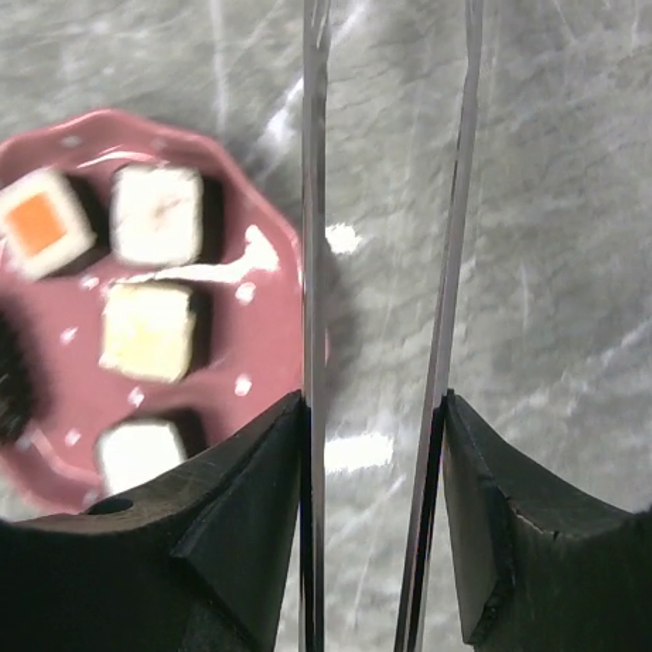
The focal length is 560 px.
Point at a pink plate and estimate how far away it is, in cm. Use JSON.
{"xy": [255, 283], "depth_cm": 25.1}
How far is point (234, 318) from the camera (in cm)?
25.5
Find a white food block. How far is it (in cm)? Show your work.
Location: (157, 198)
Edges: (155, 265), (158, 166)
Size in the image = sqrt((158 - 155)**2 + (265 - 166)**2) = 99 px
Real size ~ 4.0 cm
Depth = focal length * real size / size in the image = 560 * 4.0 / 99 = 22.6 cm
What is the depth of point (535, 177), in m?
0.235
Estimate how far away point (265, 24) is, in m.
0.241
